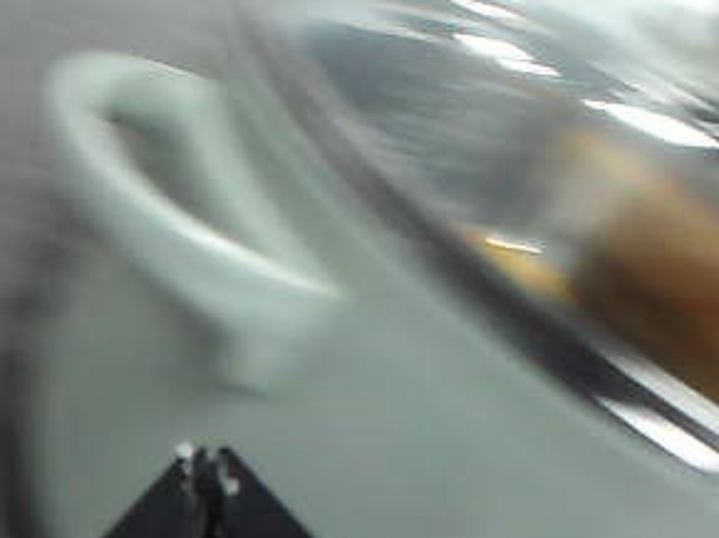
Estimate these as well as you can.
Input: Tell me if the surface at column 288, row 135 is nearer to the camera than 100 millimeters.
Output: no
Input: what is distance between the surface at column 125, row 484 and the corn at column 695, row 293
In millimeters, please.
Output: 140
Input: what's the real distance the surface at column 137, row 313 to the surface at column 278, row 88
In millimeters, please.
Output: 55
